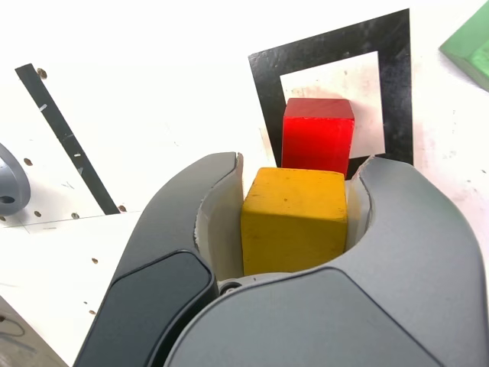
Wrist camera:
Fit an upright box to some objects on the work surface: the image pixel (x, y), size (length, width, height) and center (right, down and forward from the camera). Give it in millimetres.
1. red cube: [318, 133]; [39, 34, 44]; [46, -34, 193] mm

